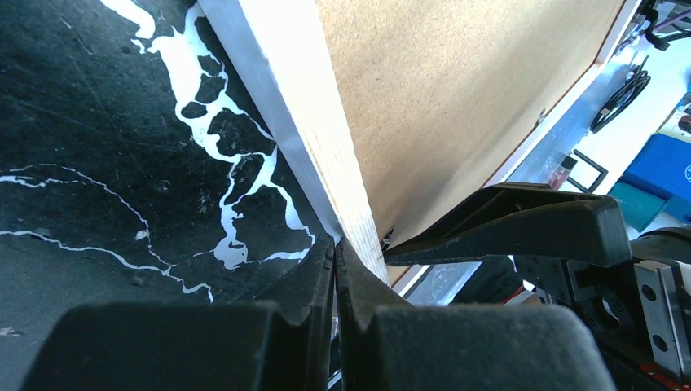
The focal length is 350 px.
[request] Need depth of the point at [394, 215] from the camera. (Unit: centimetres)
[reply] 19.8 centimetres.
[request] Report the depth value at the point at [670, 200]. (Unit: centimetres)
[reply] Around 212.1 centimetres.
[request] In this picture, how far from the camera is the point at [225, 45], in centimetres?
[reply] I'd estimate 8.1 centimetres.
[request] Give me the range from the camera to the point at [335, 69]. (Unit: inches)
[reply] It's 4.0 inches away.
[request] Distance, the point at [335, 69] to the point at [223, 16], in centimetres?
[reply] roughly 3.7 centimetres
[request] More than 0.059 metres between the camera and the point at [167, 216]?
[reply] yes
